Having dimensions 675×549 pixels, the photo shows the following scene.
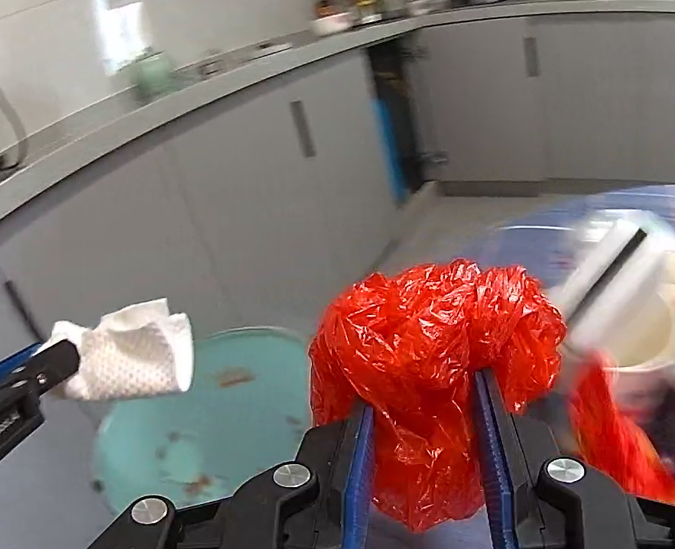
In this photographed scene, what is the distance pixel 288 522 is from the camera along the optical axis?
7.2 cm

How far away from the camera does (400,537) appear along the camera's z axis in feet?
0.664

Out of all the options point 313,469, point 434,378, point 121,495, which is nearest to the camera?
point 313,469

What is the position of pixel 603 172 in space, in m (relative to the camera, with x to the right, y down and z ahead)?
(0.994, -0.392, 1.554)

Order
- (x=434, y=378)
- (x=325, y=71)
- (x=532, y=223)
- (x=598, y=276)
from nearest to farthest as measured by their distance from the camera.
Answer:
(x=434, y=378)
(x=598, y=276)
(x=532, y=223)
(x=325, y=71)

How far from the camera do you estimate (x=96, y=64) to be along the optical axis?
46.43 inches

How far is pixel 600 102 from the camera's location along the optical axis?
141.3 cm

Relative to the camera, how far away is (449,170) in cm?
188.2

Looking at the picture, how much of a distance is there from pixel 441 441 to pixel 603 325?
95 millimetres

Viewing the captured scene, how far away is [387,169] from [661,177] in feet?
3.407

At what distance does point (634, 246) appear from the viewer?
0.530 ft

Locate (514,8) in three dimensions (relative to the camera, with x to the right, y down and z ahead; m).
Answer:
(0.583, -0.938, 1.376)

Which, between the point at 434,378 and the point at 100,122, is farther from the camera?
the point at 100,122

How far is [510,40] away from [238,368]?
153.0 cm

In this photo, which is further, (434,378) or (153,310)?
(153,310)

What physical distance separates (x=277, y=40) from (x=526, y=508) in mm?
2011

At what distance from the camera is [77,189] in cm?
67.0

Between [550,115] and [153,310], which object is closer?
[153,310]

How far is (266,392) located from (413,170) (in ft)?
5.358

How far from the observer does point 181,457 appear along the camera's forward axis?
17.43 inches

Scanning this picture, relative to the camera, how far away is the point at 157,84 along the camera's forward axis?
1256 millimetres

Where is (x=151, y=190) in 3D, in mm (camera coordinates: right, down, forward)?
(-339, -148, 798)

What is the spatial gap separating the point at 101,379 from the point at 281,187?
0.916 metres
